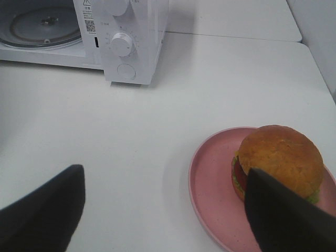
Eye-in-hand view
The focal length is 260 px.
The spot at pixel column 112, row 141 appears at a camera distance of 17 in.
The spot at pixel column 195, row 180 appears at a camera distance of 15 in.
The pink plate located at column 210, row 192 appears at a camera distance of 15 in.
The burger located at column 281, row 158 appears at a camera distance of 12 in.
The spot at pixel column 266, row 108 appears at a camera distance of 20 in.
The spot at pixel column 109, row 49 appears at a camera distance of 19 in.
